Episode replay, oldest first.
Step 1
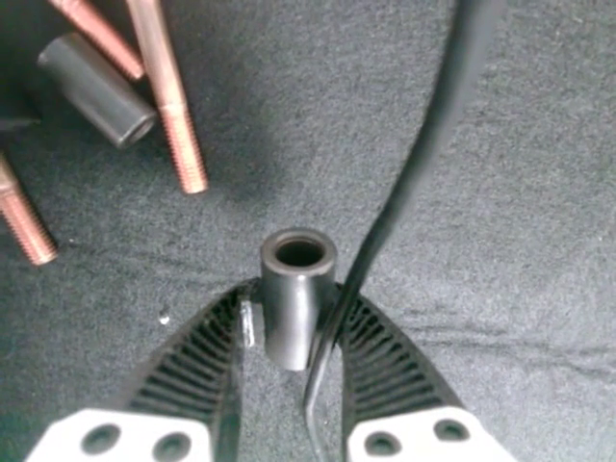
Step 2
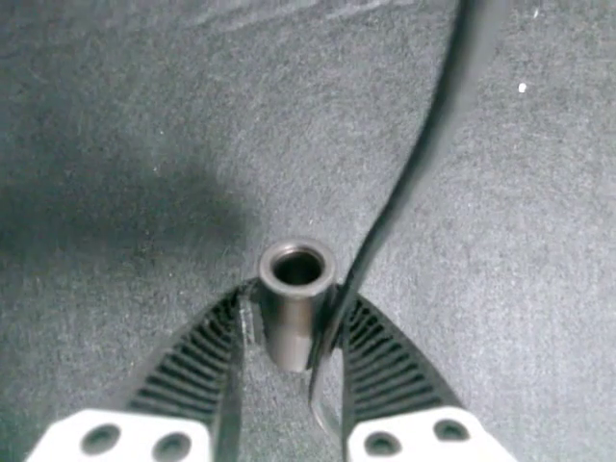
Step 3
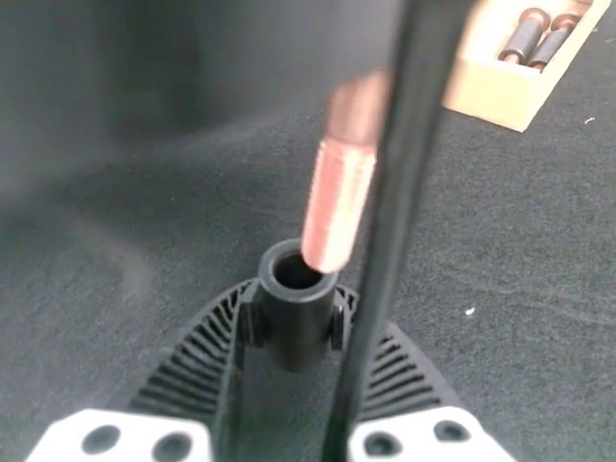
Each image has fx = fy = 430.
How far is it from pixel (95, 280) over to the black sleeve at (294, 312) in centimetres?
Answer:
15.5 centimetres.
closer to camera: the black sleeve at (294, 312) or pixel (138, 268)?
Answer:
The black sleeve at (294, 312).
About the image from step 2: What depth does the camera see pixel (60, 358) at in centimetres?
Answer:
16.9 centimetres.
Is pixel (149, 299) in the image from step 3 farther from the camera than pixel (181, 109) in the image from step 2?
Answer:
Yes.
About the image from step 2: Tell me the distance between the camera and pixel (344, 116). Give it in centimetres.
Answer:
16.4 centimetres.
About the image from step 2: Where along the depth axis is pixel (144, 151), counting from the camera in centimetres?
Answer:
16.3 centimetres.
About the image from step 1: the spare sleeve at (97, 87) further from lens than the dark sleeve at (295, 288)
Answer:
Yes.
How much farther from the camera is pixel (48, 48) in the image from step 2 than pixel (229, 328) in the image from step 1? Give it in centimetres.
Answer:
5.3 centimetres.
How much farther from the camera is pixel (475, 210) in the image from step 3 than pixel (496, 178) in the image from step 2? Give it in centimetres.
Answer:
5.5 centimetres.
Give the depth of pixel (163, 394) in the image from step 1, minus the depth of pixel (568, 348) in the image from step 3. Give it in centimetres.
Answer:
-9.4 centimetres.
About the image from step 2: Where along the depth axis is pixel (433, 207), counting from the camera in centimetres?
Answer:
16.8 centimetres.
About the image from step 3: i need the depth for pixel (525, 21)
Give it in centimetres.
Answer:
26.3 centimetres.
